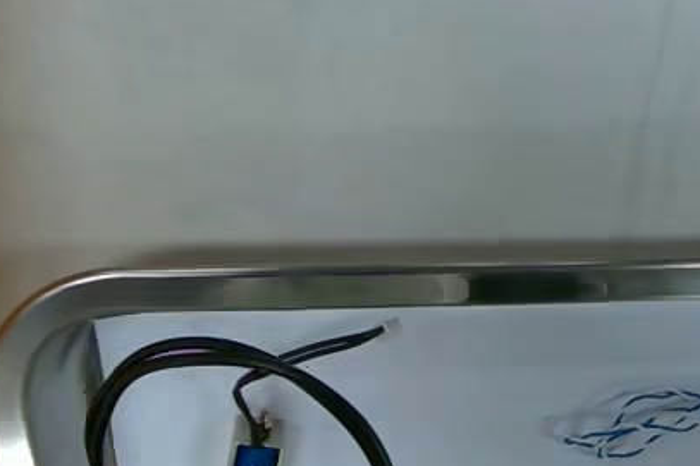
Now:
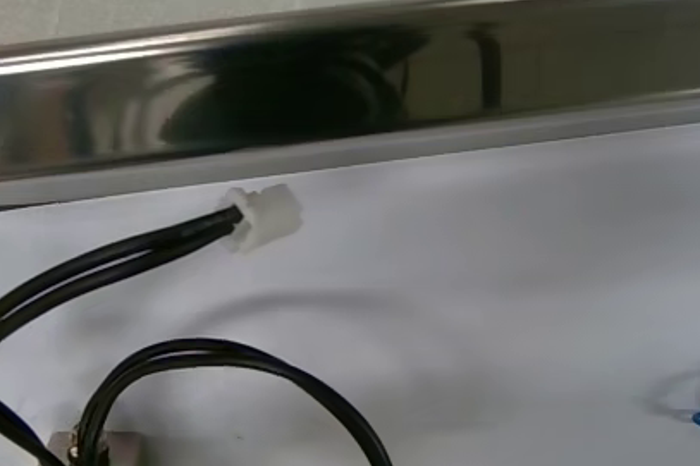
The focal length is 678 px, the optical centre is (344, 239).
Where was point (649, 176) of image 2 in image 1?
[549, 315]
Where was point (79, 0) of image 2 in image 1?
[302, 216]
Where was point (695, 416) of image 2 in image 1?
[565, 439]
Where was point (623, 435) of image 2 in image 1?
[528, 446]
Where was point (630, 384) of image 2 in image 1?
[534, 418]
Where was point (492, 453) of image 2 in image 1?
[459, 448]
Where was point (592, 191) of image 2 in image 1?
[521, 320]
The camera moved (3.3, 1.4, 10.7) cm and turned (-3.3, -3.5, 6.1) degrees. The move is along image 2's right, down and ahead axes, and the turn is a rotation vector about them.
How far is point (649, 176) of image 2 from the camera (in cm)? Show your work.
Same point in image 1: (549, 315)
Lens distortion: small
With the camera's turn undone = (549, 315) rotated by (3.3, 3.5, -6.1) degrees = (599, 252)
Shift in y = 252 - 176 = 76 px
Pixels from centre = 252 - 239 = 13 px
Depth = (focal length · move down - pixels from centre · move ahead) / shift = (678 · 1.4 - 13 · 10.7) / 76 = (949.2 - 139.1) / 76 = 810.1 / 76 = 10.7 cm
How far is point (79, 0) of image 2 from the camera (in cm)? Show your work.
Same point in image 1: (302, 216)
Lens distortion: small
With the camera's turn undone = (302, 216) rotated by (3.3, 3.5, -6.1) degrees = (339, 179)
Shift in x = 339 - 79 = 260 px
Pixels from centre = 339 - 344 = -5 px
Depth = (focal length · move right - pixels from centre · move ahead) / shift = (678 · 3.3 - (-5) · 10.7) / 260 = (2237.4 - (-53.5)) / 260 = 2290.9 / 260 = 8.8 cm
